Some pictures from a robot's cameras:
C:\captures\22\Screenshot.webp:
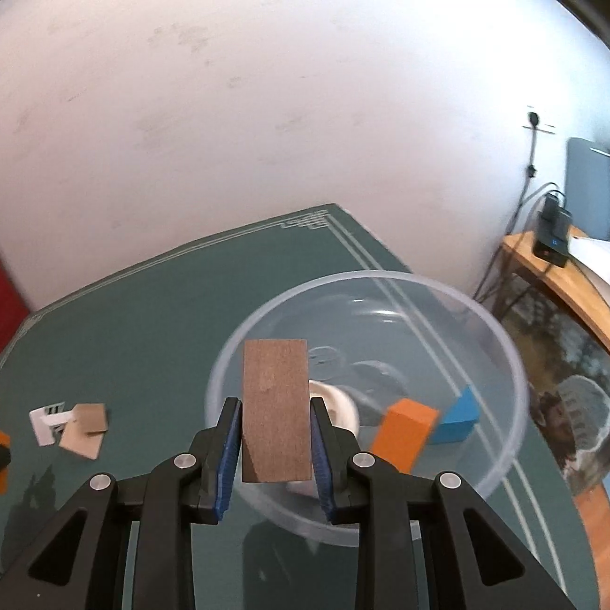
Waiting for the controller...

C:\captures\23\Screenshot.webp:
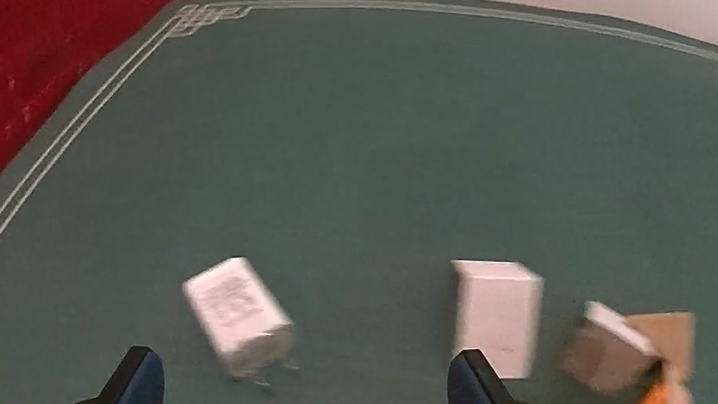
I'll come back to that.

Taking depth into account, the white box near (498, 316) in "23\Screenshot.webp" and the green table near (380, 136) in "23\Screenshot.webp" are 15 centimeters apart.
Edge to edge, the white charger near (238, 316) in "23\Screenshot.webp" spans 3 centimeters.
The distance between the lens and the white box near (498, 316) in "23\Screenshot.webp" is 17 centimeters.
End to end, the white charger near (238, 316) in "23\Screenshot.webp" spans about 5 centimeters.
